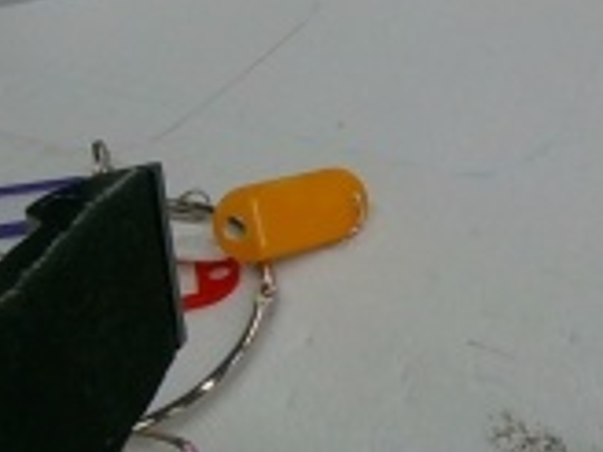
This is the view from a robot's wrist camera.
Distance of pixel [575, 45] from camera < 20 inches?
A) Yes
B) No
A)
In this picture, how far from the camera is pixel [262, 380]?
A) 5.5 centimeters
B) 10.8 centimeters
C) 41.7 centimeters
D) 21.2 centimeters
D)
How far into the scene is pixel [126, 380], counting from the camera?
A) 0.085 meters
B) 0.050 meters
A)
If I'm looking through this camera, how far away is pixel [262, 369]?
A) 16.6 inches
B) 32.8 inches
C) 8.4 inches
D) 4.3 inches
C)
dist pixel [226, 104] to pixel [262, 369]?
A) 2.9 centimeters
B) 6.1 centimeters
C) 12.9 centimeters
C)
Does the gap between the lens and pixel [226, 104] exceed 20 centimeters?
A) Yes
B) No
A)
